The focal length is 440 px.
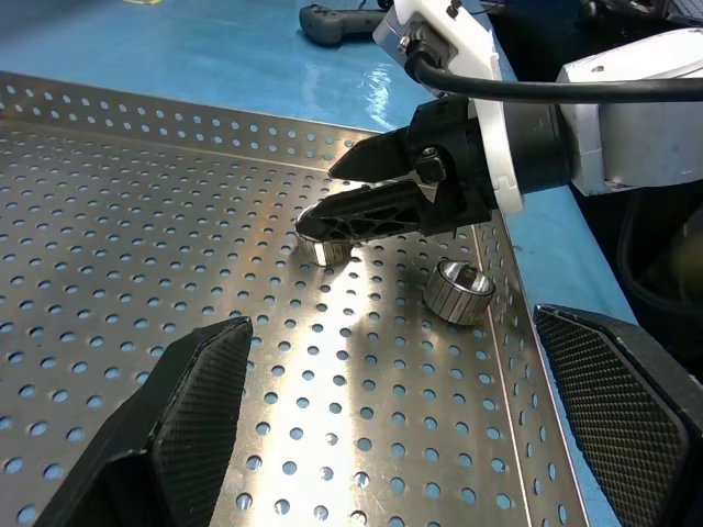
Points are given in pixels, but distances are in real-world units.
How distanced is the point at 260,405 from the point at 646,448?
0.500 feet

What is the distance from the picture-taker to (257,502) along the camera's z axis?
0.529 ft

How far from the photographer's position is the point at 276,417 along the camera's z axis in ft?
0.61

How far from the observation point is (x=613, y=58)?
157 millimetres

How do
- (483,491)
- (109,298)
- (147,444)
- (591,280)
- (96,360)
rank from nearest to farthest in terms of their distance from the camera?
(147,444) → (483,491) → (96,360) → (109,298) → (591,280)

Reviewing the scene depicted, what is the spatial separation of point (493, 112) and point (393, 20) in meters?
0.05

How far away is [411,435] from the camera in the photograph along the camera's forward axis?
0.611 ft

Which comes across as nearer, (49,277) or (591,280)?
(49,277)

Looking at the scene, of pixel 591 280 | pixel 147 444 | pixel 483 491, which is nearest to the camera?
pixel 147 444

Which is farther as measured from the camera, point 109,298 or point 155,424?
point 109,298

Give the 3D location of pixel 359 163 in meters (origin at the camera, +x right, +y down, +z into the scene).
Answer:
(0.005, -0.058, 0.244)

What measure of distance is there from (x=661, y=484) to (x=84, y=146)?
37.0cm

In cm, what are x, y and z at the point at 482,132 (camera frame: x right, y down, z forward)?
(5.3, -5.4, 17.4)

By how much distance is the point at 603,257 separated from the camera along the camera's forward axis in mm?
296

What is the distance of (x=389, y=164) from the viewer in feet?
0.77

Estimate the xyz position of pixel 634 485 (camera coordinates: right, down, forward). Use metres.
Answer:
(0.046, 0.036, 0.069)

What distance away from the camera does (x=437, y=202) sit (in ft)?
0.65

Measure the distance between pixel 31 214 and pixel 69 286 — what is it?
0.230 feet

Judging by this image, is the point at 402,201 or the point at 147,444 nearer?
the point at 147,444

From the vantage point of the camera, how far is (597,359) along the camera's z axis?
3.14 inches

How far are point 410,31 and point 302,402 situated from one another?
0.517 feet

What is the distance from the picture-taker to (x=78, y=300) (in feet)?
0.71

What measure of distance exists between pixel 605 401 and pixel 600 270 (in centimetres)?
24.0
